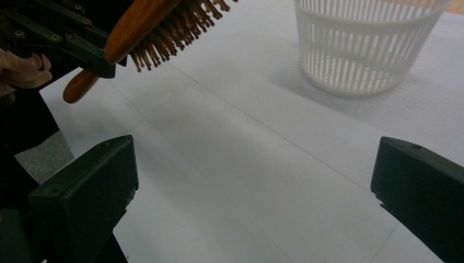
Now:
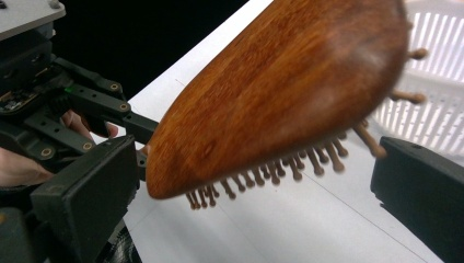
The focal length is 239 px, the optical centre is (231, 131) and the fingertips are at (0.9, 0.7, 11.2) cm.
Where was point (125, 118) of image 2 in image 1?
[88, 27]
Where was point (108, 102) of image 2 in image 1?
[73, 15]
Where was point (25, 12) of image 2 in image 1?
out of view
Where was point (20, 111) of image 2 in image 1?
out of view
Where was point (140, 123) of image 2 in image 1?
[100, 32]
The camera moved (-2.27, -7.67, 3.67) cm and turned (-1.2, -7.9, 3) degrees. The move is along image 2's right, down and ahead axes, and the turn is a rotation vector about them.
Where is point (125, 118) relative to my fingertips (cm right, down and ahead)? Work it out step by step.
In image 1: (88, 27)
Lens distortion: small
Corrected for the turn = (88, 27) rotated by (1.2, 7.9, -3) degrees = (124, 35)
Parallax in y = 35 − 118 = -83 px
Pixels from centre = 35 − 131 = -96 px
Depth = (focal length × move down − pixels from centre × move ahead) / parallax = (239 × (-7.67) − (-96) × 3.67) / (-83) = (-1833.13 − (-352.32)) / (-83) = -1480.81 / (-83) = 17.8 cm
Right of the camera = (x − centre x) × depth / focal length = (125 − 231) × 17.8 / 239 = -7.9 cm
Down from the camera = (y − centre y) × depth / focal length = (118 − 131) × 17.8 / 239 = -1.0 cm
Offset = (right, down, depth) − fingertips = (-7.9, -1.0, 17.8) − (0.9, 0.7, 11.2) = (-8.8, -1.7, 6.6) cm
If I closed now, would that point be between the fingertips? no
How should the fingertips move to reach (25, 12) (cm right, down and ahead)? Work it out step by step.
In image 1: out of view, so can't triangulate
Depth ≈ 14.0 cm
Right of the camera = (x − centre x) × depth / focal length = (25 − 231) × 14.0 / 239 = -12.1 cm
Down from the camera = (y − centre y) × depth / focal length = (12 − 131) × 14.0 / 239 = -7.0 cm
Offset = (right, down, depth) − fingertips = (-12.1, -7.0, 14.0) − (0.9, 0.7, 11.2) = (-13.0, -7.7, 2.8) cm
If I closed now, would that point be between the fingertips? no
